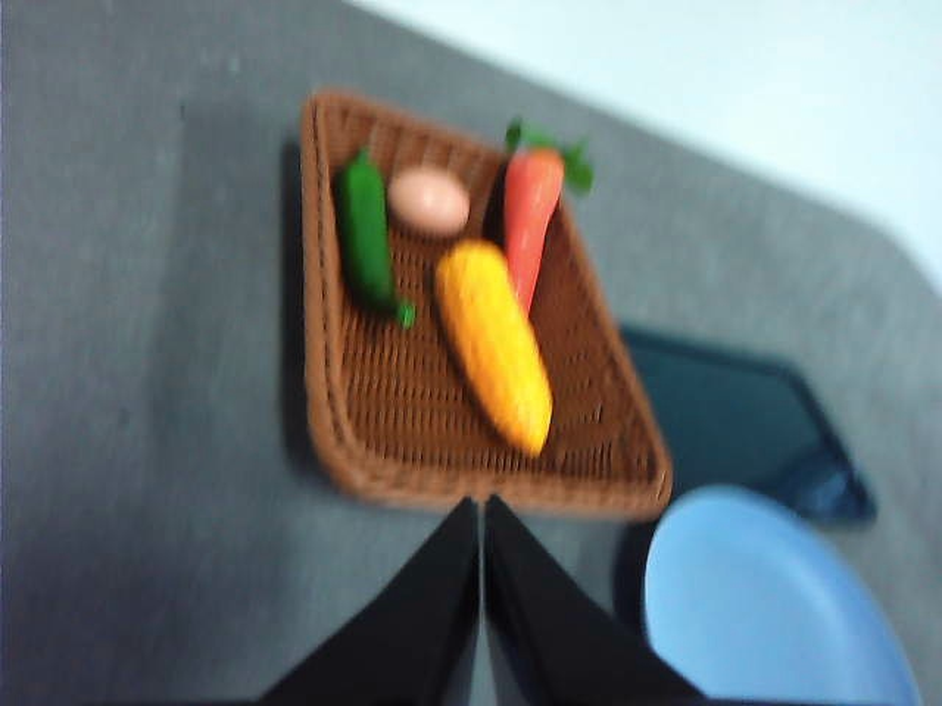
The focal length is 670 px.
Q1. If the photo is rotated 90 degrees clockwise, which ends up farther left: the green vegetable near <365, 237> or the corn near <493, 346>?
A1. The corn.

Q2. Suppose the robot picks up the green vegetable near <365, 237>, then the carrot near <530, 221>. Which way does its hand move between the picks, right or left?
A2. Right.

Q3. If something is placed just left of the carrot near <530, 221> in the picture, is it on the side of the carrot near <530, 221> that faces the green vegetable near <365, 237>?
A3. Yes.

